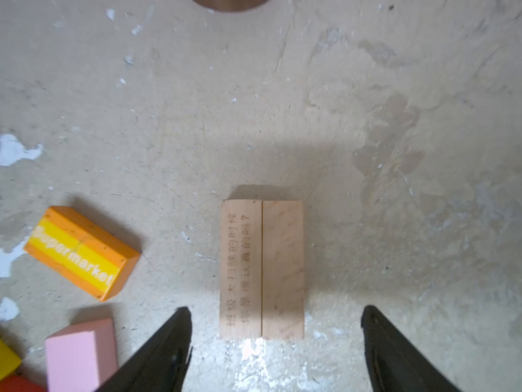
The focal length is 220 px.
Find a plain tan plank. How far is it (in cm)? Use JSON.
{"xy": [283, 214], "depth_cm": 13.2}
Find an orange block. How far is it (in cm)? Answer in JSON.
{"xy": [70, 244], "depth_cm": 13.1}
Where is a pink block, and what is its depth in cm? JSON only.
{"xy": [81, 350], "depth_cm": 12.7}
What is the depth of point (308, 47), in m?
0.15
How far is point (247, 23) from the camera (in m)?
0.16
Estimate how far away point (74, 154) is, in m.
0.15
